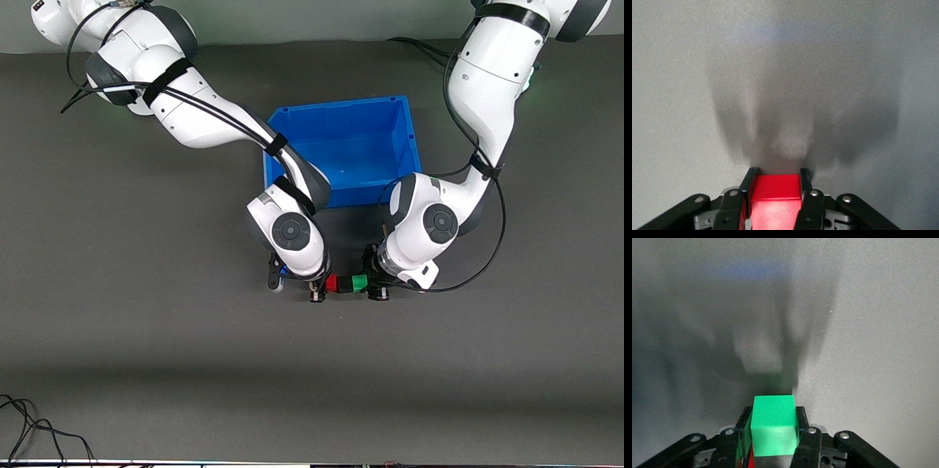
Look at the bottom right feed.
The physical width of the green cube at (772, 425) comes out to 0.034 m.
